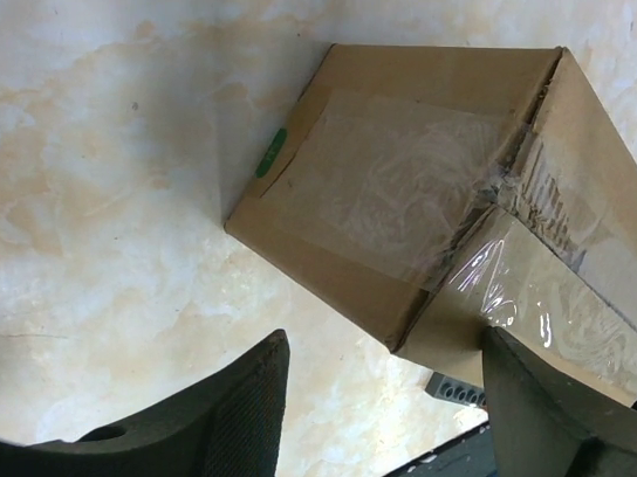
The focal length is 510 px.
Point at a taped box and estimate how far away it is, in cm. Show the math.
Location: (451, 204)
Endpoints: (406, 358), (571, 55)
Apparent span = √((571 - 406)² + (358 - 55)²) = 345 px
True span ≈ 9.2 cm
Distance from the camera = focal length × true span / apparent span = 510 × 9.2 / 345 = 13.6 cm
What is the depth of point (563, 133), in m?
0.141
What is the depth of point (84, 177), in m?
0.177
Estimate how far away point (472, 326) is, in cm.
13.8
